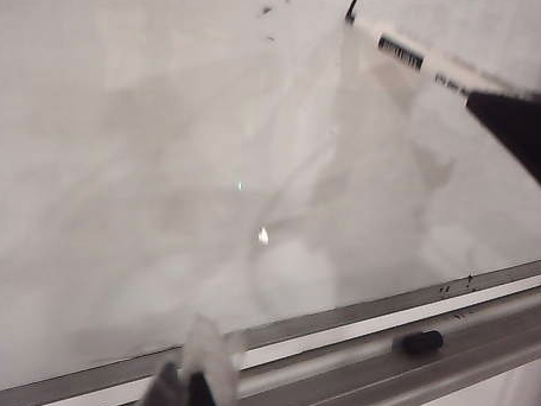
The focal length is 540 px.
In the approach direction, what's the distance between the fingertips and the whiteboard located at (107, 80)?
19.6 cm
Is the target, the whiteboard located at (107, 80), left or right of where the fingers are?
Left
